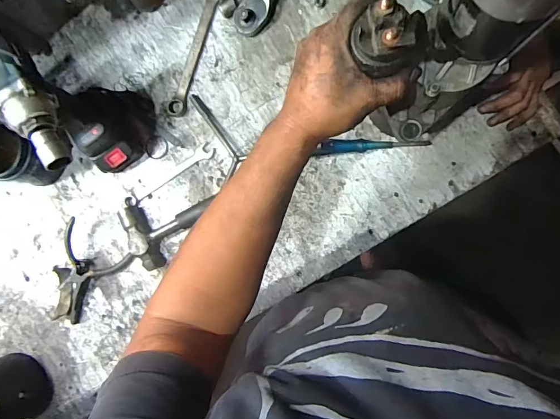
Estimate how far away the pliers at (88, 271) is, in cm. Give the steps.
Edge pixels: (72, 217), (75, 324)
Actual span parallel to the image plane ≈ 17.6 cm
Span in pixels = sqrt((75 - 72)^2 + (324 - 217)^2) = 107 px
Focal length ≈ 400 px
Distance = focal length * actual span / span in pixels = 400 * 17.6 / 107 = 65.8 cm
